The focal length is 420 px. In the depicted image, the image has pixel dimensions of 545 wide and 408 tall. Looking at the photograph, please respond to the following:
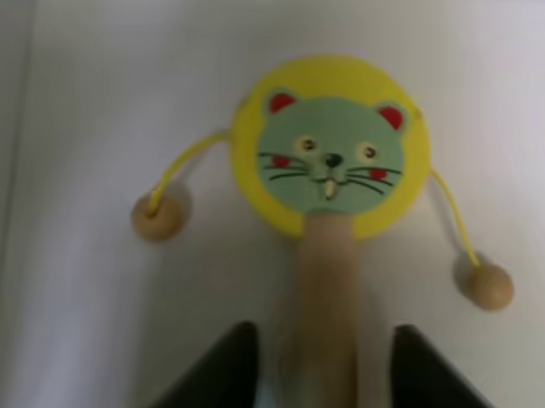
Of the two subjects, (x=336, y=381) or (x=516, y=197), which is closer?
(x=336, y=381)

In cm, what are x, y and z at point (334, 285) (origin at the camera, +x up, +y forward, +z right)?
(-1.7, 8.9, 1.3)

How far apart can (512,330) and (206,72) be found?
0.108 meters

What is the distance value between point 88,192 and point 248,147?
0.043 meters

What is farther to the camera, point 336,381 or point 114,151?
point 114,151

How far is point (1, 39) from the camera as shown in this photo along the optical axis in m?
0.117

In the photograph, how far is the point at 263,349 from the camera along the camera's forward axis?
0.101 meters

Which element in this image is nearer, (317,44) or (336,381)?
(336,381)

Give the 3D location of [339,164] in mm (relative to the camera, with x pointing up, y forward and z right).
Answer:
(9, 97, 16)

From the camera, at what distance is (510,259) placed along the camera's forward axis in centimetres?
10.9

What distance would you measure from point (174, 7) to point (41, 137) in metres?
0.050

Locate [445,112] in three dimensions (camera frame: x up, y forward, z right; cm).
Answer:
(2.7, 11.8, 5.0)

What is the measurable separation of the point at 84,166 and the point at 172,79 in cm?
3.2

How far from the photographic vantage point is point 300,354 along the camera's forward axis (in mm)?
87

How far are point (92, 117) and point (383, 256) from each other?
0.084 metres

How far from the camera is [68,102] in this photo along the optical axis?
0.384ft

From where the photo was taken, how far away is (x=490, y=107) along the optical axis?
0.388 feet

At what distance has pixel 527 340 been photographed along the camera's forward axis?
10.4 cm

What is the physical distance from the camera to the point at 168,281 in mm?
107

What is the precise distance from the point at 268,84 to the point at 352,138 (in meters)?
0.024

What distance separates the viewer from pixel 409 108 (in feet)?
0.329
